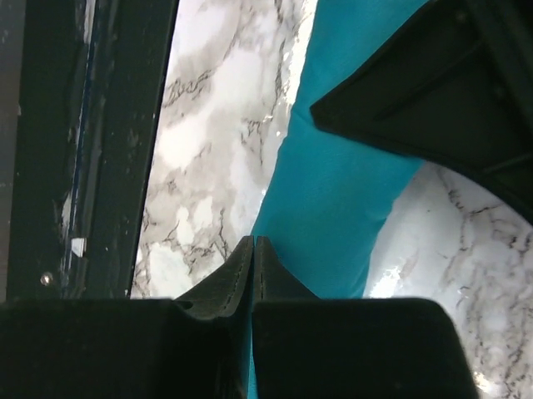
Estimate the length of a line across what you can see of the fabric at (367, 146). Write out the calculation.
Real size: about 6.8 cm
Edges: (289, 124), (421, 162)
Size in the image = sqrt((421 - 289)^2 + (162 - 124)^2) = 137 px
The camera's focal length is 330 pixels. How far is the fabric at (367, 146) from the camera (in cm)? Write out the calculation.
Distance = focal length * real size / size in the image = 330 * 6.8 / 137 = 16.4 cm
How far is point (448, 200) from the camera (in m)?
0.181
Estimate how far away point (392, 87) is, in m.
0.134
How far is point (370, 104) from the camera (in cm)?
14.2
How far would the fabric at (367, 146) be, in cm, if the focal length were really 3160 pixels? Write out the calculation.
Distance = focal length * real size / size in the image = 3160 * 6.8 / 137 = 156.8 cm
